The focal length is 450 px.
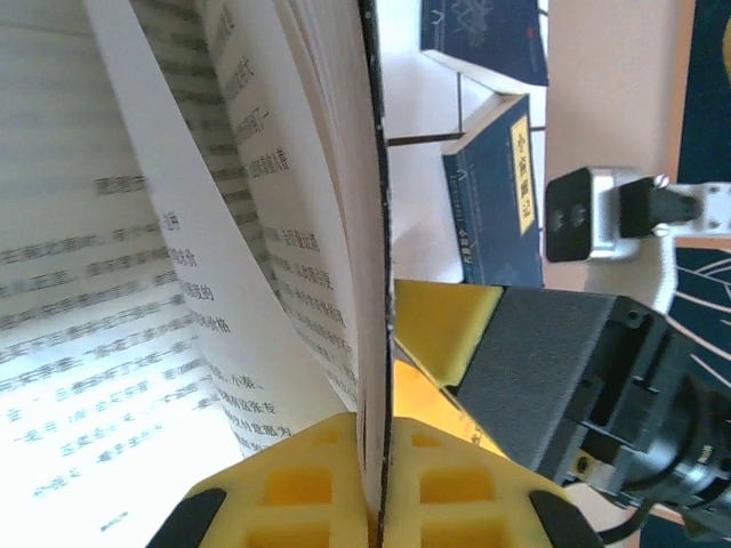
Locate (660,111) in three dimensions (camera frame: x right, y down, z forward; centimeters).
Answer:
(29.9, -16.6, 45.0)

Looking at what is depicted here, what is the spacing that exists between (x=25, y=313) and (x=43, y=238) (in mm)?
20

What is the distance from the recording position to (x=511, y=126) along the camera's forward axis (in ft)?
1.097

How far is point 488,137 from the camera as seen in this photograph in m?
0.307

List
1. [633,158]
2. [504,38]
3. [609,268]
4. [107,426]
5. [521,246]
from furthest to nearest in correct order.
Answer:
[633,158] → [521,246] → [504,38] → [609,268] → [107,426]

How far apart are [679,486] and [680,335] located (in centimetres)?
7.0

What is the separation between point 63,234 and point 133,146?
31 mm

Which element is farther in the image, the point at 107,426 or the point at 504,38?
the point at 504,38

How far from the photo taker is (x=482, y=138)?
30.1 cm

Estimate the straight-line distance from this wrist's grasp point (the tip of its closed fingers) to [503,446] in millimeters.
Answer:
60

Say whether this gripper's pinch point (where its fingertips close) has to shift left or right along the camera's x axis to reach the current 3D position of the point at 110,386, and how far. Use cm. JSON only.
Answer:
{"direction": "left", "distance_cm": 7.6}

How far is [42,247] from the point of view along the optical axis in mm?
114

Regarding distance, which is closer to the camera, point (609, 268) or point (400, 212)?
point (609, 268)

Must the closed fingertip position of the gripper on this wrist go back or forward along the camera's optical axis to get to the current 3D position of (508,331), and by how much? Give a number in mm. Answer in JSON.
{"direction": "forward", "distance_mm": 43}

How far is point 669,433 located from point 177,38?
223 mm

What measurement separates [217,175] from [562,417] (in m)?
0.140

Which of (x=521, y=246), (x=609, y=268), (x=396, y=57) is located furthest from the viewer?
(x=521, y=246)

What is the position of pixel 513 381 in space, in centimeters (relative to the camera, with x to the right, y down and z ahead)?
(4.5, 3.2, 13.6)

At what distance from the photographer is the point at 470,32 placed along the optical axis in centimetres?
26.9

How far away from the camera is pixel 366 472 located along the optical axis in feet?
0.220

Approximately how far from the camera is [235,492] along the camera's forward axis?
63 mm

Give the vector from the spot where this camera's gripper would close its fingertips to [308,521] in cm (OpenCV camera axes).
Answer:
(-0.9, -0.2, -3.5)

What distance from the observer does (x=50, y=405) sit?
11.9 cm

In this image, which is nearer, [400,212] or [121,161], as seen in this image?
[121,161]

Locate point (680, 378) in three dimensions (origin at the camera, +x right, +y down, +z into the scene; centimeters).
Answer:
(10.8, 3.5, 15.2)

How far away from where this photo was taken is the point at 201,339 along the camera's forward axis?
15.0 cm

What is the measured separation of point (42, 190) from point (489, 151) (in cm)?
26.8
